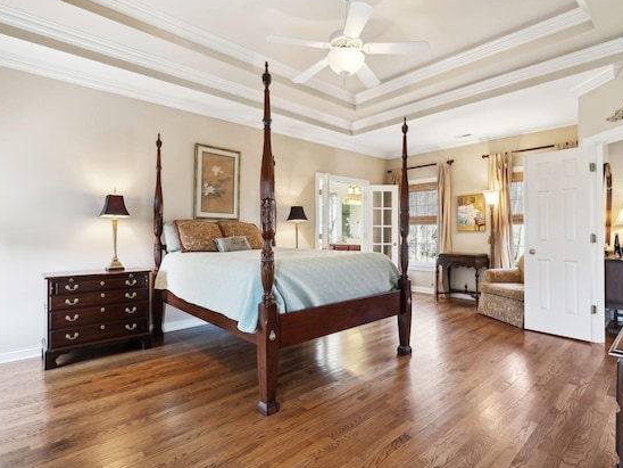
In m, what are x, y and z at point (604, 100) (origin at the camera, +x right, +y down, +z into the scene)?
(2.87, -1.30, 3.34)

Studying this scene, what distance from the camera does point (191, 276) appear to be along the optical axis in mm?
3096

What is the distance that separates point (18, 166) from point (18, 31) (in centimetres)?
111

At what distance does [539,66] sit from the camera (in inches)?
137

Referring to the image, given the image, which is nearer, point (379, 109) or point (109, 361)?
point (109, 361)

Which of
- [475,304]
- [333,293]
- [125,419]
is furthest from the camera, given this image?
[475,304]

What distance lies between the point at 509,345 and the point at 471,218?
2.74 meters

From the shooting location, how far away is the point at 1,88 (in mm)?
3101

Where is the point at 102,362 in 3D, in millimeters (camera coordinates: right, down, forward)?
(-1799, 1110, 3068)

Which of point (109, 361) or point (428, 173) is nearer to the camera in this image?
point (109, 361)

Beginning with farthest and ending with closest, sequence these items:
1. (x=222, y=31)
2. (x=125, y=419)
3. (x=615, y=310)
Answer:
(x=615, y=310) → (x=222, y=31) → (x=125, y=419)

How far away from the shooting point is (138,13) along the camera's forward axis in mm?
3045

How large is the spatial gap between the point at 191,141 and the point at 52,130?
1343 mm

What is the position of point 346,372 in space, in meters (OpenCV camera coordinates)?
(0.28, 1.12, 2.82)

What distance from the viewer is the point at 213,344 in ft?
11.7

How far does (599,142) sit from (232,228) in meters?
4.06

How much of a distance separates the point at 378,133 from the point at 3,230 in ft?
15.2

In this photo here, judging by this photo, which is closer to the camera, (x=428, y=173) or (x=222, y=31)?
(x=222, y=31)

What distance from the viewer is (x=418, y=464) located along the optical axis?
1709mm

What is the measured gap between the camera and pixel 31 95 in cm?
323

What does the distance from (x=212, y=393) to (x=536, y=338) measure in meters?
3.34

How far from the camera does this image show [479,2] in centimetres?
291

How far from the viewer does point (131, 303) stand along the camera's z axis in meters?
3.35
